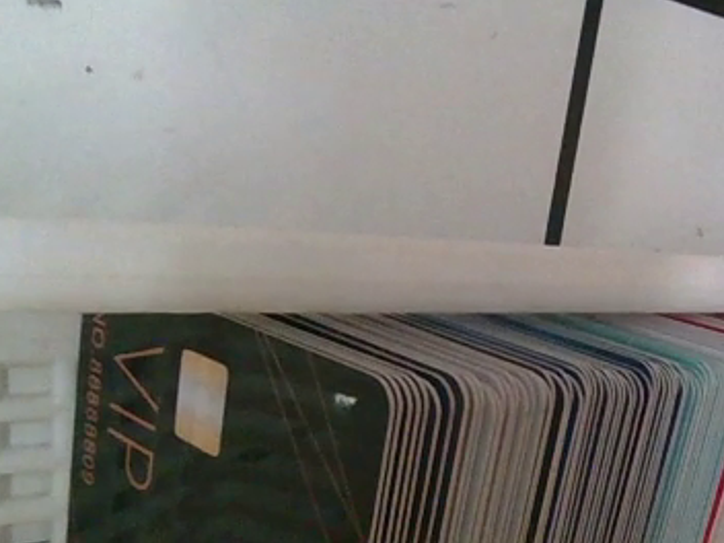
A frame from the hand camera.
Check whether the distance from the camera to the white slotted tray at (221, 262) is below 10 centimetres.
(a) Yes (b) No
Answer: (a)
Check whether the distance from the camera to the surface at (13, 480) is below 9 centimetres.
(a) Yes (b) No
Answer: (b)
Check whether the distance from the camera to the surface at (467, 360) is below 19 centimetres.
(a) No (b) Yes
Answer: (b)
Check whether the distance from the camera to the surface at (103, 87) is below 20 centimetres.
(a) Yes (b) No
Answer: (a)
